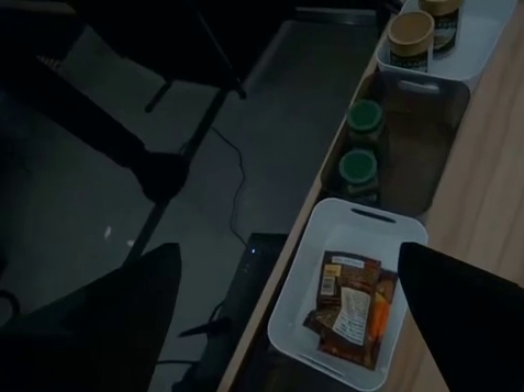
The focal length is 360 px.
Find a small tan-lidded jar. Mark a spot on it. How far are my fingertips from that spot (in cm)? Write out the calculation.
Where the fingertips would meet: at (295, 260), depth: about 11.0 cm
Small tan-lidded jar: at (410, 30), depth: about 46.9 cm
Forward = object depth - fingertip depth = 46.9 - 11.0 = 35.9 cm
Right of the fingertips: about 18.6 cm
Down from the fingertips: about -24.2 cm
Straight-line distance = sqrt(forward^2 + right^2 + down^2) = sqrt(35.9^2 + 18.6^2 + (-24.2)^2) = 47.1 cm
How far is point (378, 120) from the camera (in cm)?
44.1
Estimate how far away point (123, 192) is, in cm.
194.9
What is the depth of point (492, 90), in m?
0.515
